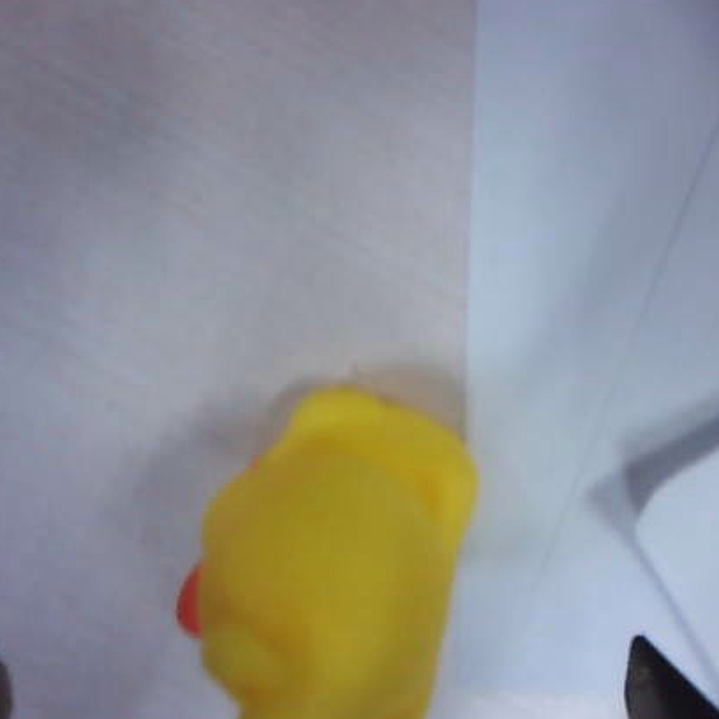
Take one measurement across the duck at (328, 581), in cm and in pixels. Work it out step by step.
Physical size ≈ 3.5 cm
Endpoints: (201, 552), (448, 608)
Size in pixels = √((448 - 201)² + (608 - 552)²) = 253 px
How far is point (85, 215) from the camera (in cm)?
13.9
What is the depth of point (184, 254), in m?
0.14
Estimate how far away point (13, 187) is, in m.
0.14
